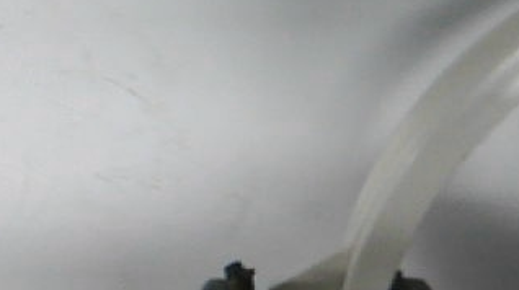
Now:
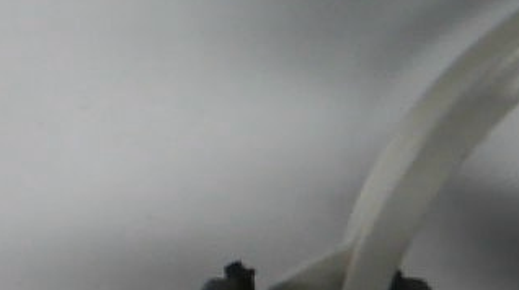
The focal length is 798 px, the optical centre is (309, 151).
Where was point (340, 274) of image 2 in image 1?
moved
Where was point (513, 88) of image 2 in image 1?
moved
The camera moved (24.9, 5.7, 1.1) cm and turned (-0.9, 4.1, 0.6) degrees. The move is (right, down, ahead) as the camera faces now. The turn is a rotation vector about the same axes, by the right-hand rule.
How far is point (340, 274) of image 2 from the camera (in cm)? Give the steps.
In image 1: it moved, so can't triangulate
Depth: about 12.2 cm
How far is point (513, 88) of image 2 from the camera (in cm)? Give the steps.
In image 1: it moved, so can't triangulate
Depth: about 11.0 cm
